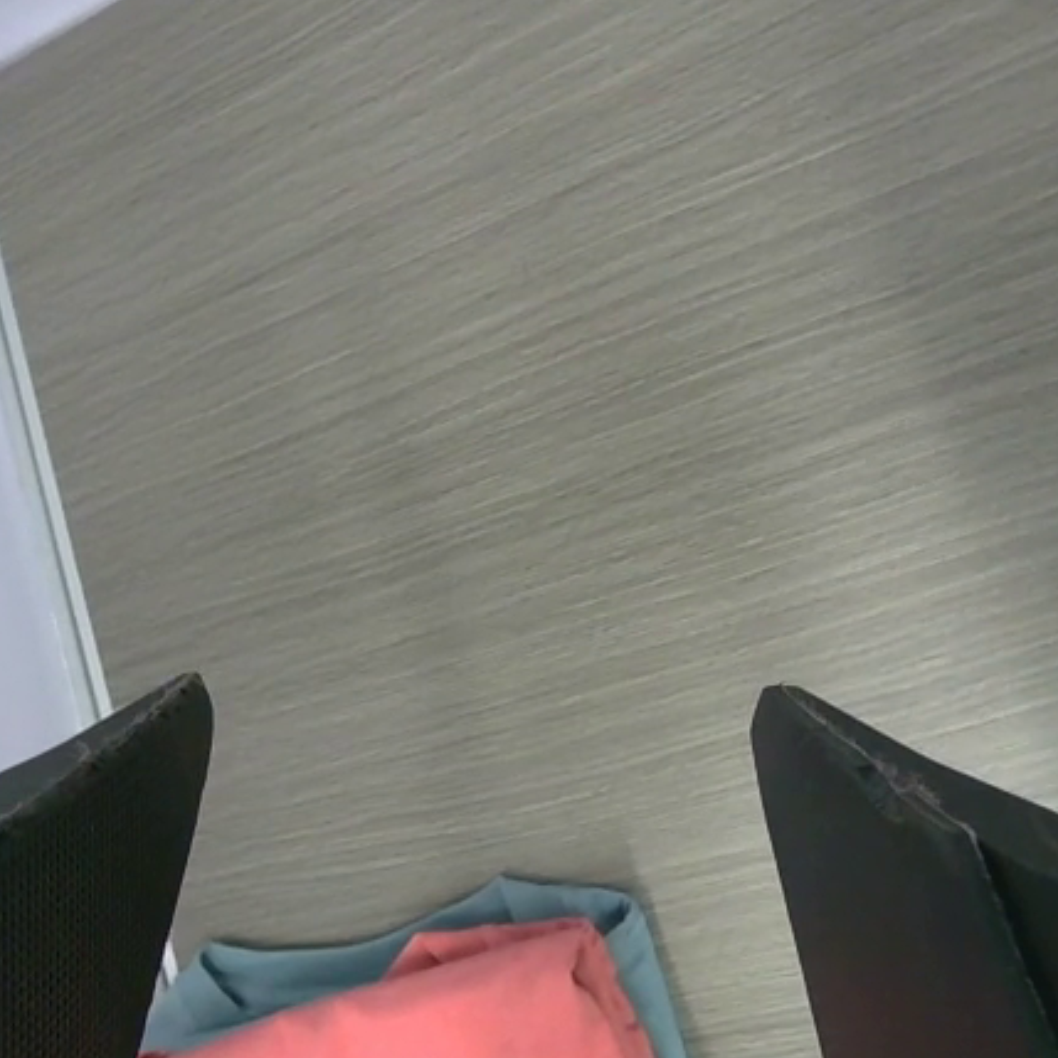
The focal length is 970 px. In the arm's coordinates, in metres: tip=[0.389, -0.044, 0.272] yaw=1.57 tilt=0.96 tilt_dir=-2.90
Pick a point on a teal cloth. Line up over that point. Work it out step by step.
Teal cloth: at (228, 990)
Spot straight below the gripper: (700, 650)
Gap right in the image ≈ -0.218 m
Gap up in the image ≈ -0.160 m
Image right, in the arm's axes = (cos(yaw), sin(yaw)) = (cos(1.57), sin(1.57)) = (0.001, 1.000)
Image up, in the arm's axes = (-sin(yaw), cos(yaw)) = (-1.000, 0.001)
Move = gap right * image right + gap up * image up = -0.218 * (0.001, 1.000) + (-0.160) * (-1.000, 0.001) = (0.160, -0.218) m
New position = tip + move = (0.389, -0.044) + (0.160, -0.218) = (0.549, -0.262) m
Distance to move = sqrt(0.160^2 + (-0.218)^2) = 0.270 m
Already lined up (within 0.02 m)? 0.270 >= 0.02, so no
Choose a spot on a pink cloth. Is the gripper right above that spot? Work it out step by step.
Pink cloth: at (496, 1051)
Spot straight below the gripper: (700, 650)
Gap right in the image ≈ -0.069 m
Gap up in the image ≈ -0.148 m
Image right, in the arm's axes = (cos(yaw), sin(yaw)) = (cos(1.57), sin(1.57)) = (0.001, 1.000)
Image up, in the arm's axes = (-sin(yaw), cos(yaw)) = (-1.000, 0.001)
Move = gap right * image right + gap up * image up = -0.069 * (0.001, 1.000) + (-0.148) * (-1.000, 0.001) = (0.148, -0.069) m
New position = tip + move = (0.389, -0.044) + (0.148, -0.069) = (0.537, -0.113) m
Distance to move = sqrt(0.148^2 + (-0.069)^2) = 0.163 m
Lined up (within 0.02 m)? 0.163 >= 0.02, so no
